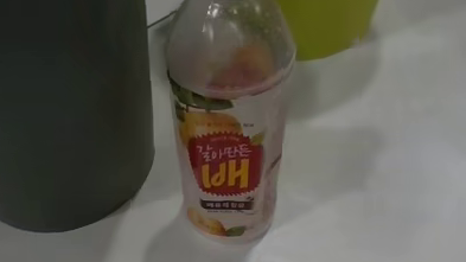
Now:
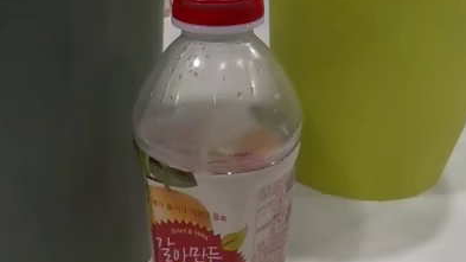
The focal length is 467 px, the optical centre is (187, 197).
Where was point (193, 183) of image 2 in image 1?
[230, 105]
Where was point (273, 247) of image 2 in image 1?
[278, 132]
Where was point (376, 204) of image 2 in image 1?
[322, 61]
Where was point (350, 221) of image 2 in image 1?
[304, 81]
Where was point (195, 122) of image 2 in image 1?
[227, 64]
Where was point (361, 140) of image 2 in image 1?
[305, 10]
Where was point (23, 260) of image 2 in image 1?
[73, 183]
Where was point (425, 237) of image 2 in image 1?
[364, 83]
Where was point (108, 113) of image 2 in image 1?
[124, 51]
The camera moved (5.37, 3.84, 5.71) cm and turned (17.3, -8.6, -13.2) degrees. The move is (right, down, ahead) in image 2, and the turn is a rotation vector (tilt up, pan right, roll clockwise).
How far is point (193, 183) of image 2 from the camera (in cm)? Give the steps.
In image 1: (230, 105)
Lens distortion: small
With the camera's turn undone = (230, 105) rotated by (-17.3, 8.6, 13.2) degrees = (305, 267)
Shift in x = 305 - 193 = 112 px
Pixels from centre = 305 - 187 = 118 px
Depth = (focal length · move right - pixels from centre · move ahead) / shift = (467 · 5.37 - 118 · 5.71) / 112 = (2507.79 - 673.78) / 112 = 1834.01 / 112 = 16.4 cm
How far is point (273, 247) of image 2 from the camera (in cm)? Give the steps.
In image 1: (278, 132)
Lens distortion: small
With the camera's turn undone = (278, 132) rotated by (-17.3, 8.6, 13.2) degrees = (351, 306)
Shift in x = 351 - 273 = 78 px
Pixels from centre = 351 - 187 = 164 px
Depth = (focal length · move right - pixels from centre · move ahead) / shift = (467 · 5.37 - 164 · 5.71) / 78 = (2507.79 - 936.44) / 78 = 1571.35 / 78 = 20.1 cm
